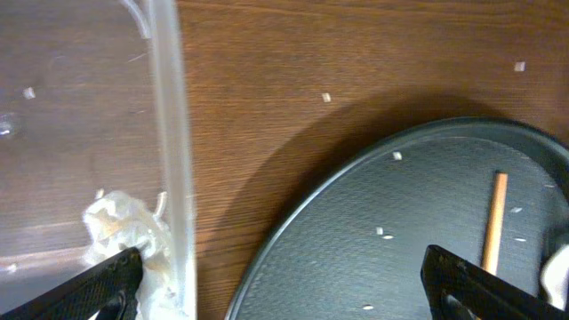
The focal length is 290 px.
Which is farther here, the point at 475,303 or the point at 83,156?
the point at 83,156

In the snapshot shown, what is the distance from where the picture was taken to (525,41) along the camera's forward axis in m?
0.223

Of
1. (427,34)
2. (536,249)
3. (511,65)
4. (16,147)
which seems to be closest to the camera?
(16,147)

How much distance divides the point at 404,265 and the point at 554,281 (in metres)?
0.163

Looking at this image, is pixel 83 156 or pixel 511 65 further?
pixel 511 65

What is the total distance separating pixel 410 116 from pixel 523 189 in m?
0.129

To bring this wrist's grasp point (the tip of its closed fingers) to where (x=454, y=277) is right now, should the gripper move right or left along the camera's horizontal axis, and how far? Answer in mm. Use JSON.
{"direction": "right", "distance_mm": 47}

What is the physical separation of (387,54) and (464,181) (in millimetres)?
118

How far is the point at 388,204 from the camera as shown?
0.214 metres

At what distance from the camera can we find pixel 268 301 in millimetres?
208

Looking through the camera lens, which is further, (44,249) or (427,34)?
(427,34)

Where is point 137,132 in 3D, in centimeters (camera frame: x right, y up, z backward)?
(-8.8, 1.7, -17.1)

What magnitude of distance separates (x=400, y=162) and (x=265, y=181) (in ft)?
0.325

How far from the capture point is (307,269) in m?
0.210

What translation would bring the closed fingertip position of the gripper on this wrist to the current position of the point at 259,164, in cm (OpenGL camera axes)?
(-1.6, 3.1, -9.7)

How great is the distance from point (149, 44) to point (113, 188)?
8.8 cm

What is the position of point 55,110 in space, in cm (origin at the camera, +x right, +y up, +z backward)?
(-12.8, 2.8, -15.9)

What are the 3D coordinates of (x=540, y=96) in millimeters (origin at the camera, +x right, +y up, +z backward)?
(211, 53, -236)

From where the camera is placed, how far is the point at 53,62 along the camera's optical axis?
0.155 m

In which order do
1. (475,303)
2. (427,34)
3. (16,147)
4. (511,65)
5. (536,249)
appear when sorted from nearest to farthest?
1. (475,303)
2. (16,147)
3. (427,34)
4. (511,65)
5. (536,249)

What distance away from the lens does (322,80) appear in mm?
192

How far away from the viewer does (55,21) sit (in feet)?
0.498

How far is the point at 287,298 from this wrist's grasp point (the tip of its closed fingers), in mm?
133

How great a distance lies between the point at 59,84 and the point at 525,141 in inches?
12.60

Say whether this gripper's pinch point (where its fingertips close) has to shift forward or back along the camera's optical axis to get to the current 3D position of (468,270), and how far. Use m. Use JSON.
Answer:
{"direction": "back", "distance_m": 0.021}

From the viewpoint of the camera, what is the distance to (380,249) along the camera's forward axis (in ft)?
0.725

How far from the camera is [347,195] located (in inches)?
8.05
